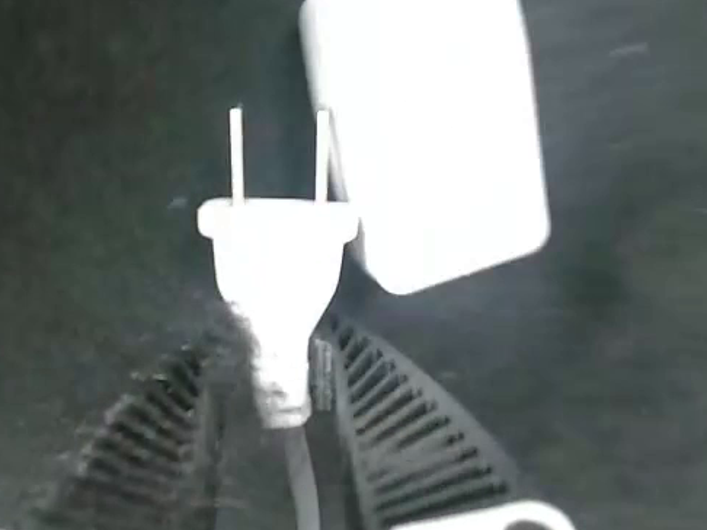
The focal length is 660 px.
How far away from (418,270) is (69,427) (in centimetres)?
8.5

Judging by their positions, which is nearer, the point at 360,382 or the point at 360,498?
the point at 360,498

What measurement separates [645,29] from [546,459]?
9.4 centimetres

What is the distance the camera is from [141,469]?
0.086 m

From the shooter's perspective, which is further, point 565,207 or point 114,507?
point 565,207

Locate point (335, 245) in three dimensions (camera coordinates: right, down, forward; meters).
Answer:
(-0.003, -0.003, 0.109)

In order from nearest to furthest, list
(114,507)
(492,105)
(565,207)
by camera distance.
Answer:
(114,507)
(492,105)
(565,207)

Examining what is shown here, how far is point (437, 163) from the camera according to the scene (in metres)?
0.103

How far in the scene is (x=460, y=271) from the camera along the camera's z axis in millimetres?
111

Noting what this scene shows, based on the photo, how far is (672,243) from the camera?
134 millimetres

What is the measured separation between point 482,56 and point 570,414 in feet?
0.286

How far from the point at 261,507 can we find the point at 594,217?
96 mm

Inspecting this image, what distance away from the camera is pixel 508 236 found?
0.110m

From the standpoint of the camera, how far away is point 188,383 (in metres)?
0.102

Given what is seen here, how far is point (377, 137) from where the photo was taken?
0.335 ft

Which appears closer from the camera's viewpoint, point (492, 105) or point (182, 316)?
point (492, 105)

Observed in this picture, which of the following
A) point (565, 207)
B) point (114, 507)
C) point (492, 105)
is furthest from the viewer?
point (565, 207)

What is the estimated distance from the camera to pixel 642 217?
0.131 m

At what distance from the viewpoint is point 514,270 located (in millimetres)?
134

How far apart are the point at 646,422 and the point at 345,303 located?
0.246ft

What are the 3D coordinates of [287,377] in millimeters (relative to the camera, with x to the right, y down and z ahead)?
(-11, 19, 112)

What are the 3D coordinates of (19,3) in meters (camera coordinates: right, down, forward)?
(-0.054, -0.043, 0.105)
